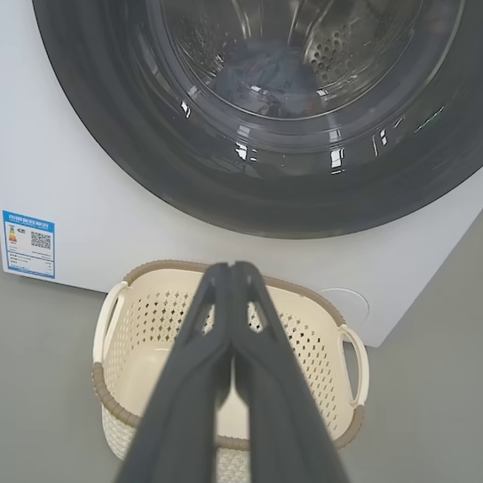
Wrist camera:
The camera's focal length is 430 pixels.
**Question:** For a 40 mm opening, is the blue label sticker near x=28, y=232 narrow enough? Format: JSON
**Answer:** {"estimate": false}

**Question:** How far away does the blue label sticker near x=28, y=232 sit from the point where this was shot (mm)? A rough figure will do. Format: JSON
**Answer:** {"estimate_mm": 555}

